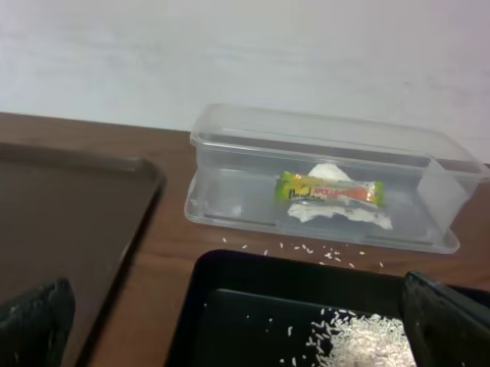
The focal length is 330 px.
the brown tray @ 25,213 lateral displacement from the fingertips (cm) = left by 23
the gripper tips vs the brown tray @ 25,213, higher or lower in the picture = lower
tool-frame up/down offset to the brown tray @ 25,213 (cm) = down by 12
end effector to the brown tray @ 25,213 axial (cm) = 25
